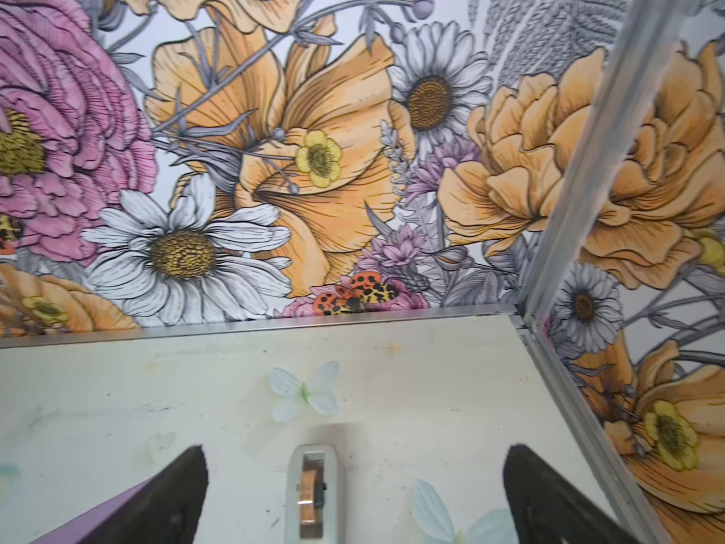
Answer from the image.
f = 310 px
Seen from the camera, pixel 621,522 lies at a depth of 0.315 metres.
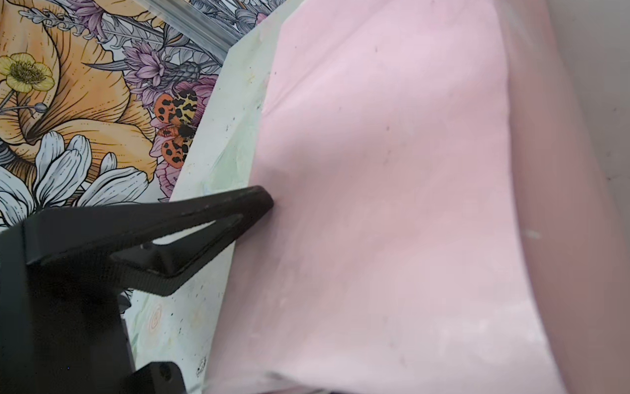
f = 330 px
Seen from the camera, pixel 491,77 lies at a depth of 0.075 metres.
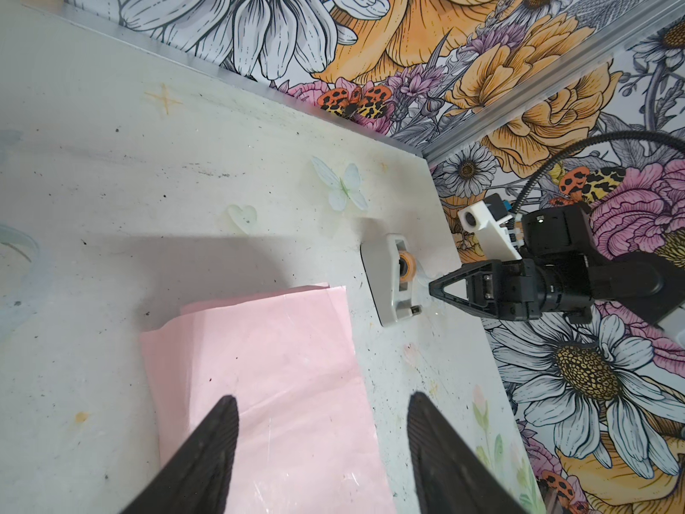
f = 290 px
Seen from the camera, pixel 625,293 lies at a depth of 0.331 metres.
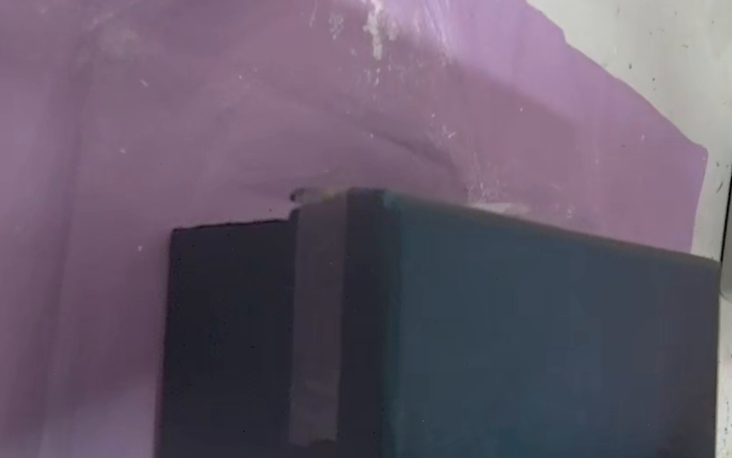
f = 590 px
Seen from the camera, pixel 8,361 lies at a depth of 0.118 metres.
